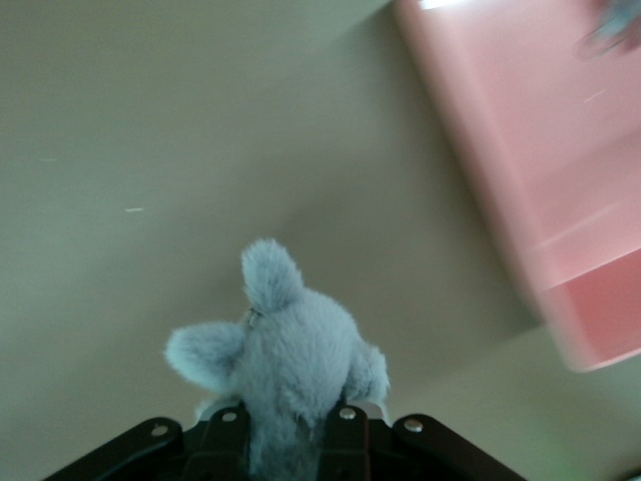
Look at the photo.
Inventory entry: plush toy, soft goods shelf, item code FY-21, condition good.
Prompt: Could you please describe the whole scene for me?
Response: A black gripper at the bottom of the view has a fuzzy blue-grey plush toy between its jaws, above a plain greyish surface. A glossy pink plastic container sits at the upper right, with part of a bluish object visible near its top corner. The picture is somewhat blurry.

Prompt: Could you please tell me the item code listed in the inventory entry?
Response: FY-21

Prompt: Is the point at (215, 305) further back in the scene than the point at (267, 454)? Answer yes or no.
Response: Yes

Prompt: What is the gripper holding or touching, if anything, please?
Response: A fuzzy blue-grey plush toy.

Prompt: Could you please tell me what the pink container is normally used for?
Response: It is normally used for holding or storing small items.

